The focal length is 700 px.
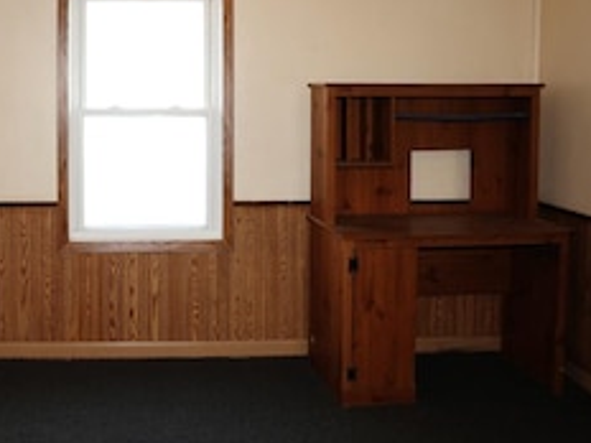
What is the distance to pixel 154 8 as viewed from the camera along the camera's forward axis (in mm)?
3694

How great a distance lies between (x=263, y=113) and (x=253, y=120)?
72 millimetres

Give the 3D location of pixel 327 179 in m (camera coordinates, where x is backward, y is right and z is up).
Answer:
(-3.71, 0.14, 0.23)

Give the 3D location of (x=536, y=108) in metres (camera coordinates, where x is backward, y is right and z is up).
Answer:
(-3.91, 1.20, 0.62)

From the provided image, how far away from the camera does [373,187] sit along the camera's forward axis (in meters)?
4.03

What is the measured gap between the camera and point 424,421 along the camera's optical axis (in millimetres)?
3528

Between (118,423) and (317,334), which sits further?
(317,334)

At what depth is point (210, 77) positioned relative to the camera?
3825 millimetres

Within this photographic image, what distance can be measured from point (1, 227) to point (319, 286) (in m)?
1.75

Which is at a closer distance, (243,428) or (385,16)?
(243,428)

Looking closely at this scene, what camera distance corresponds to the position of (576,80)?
3.91 metres

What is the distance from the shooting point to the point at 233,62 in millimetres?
3803

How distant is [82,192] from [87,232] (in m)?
0.23

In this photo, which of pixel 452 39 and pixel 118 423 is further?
pixel 452 39

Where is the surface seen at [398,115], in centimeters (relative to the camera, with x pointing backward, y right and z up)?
(-395, 53, 60)

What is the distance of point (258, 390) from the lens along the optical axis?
3.69 m

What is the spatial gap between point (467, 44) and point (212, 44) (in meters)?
1.44

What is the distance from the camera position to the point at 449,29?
4083 millimetres

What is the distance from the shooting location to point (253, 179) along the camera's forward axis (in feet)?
13.0

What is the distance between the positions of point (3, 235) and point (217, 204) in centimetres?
120

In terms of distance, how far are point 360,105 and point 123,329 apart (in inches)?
70.6
